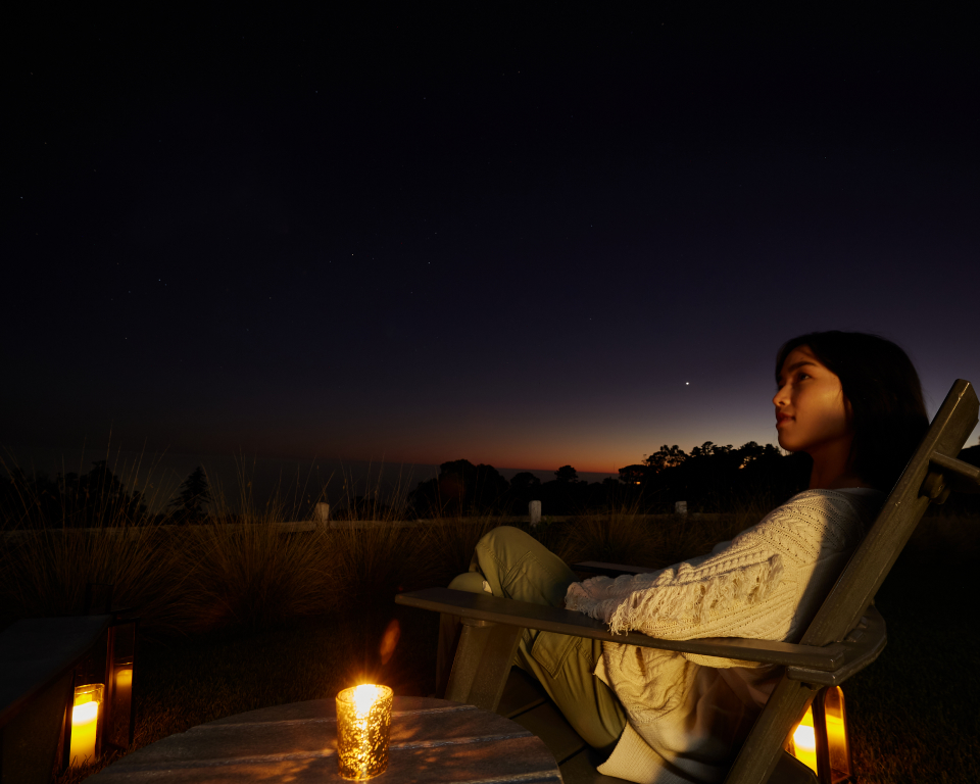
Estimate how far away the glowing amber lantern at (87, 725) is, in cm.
182.5
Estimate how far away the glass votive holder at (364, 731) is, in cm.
82.2
